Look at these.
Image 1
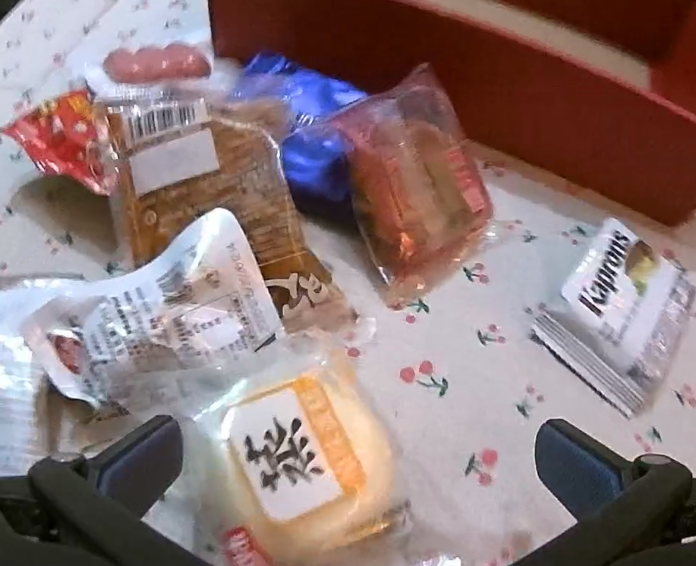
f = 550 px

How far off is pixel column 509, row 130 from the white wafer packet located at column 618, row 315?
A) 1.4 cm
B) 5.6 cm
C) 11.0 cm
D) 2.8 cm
C
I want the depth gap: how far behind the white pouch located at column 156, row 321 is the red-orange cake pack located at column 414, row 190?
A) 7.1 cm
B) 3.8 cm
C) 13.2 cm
B
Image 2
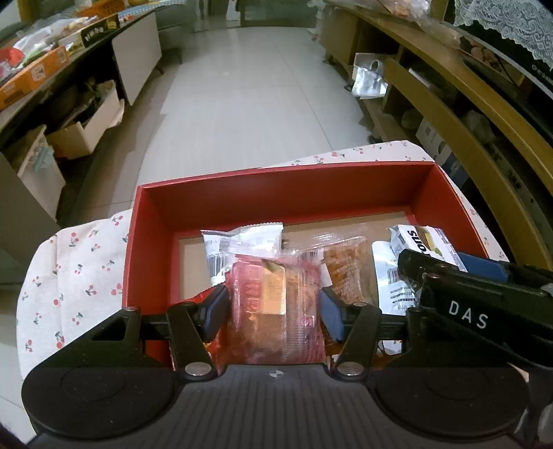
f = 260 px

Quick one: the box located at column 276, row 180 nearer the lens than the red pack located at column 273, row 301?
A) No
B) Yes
A
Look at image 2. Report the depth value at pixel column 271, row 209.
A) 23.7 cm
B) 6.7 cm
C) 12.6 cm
A
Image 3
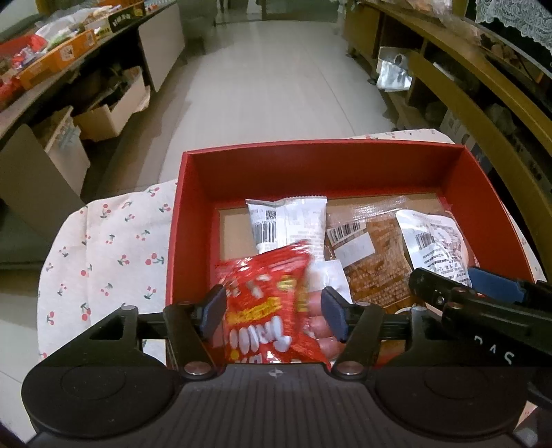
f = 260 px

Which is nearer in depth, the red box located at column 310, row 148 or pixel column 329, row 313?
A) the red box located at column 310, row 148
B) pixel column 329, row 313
B
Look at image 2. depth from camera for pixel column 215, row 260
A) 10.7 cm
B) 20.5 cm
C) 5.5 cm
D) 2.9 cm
B
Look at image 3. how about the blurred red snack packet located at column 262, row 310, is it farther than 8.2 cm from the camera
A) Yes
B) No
A
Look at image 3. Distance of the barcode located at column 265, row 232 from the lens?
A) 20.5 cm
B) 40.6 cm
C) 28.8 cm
A
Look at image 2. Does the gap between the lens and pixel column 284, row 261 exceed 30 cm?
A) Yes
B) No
B
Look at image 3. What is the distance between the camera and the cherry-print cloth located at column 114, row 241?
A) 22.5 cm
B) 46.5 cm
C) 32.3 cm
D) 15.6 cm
A
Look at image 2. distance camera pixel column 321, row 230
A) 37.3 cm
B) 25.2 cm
B
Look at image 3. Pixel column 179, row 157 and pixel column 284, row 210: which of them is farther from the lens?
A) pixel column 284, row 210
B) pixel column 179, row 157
B
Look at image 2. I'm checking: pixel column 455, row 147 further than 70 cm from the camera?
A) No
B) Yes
A
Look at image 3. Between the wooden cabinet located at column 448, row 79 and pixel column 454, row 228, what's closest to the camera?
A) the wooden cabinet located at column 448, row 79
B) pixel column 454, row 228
B
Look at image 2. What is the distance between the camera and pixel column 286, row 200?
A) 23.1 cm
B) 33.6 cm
A
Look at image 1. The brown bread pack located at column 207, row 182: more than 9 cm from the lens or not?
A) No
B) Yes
B
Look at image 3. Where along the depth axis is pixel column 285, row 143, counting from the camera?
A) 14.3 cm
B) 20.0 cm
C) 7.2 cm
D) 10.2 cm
B
